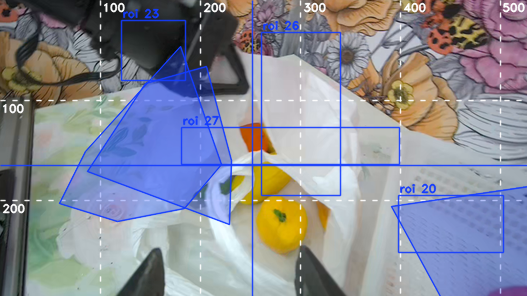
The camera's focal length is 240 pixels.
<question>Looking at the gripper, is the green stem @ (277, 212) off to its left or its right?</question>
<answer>That's right.</answer>
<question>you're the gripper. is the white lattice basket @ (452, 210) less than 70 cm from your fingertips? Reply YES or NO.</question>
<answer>YES</answer>
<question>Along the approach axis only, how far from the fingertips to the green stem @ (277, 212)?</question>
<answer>Close to 16.0 cm.</answer>
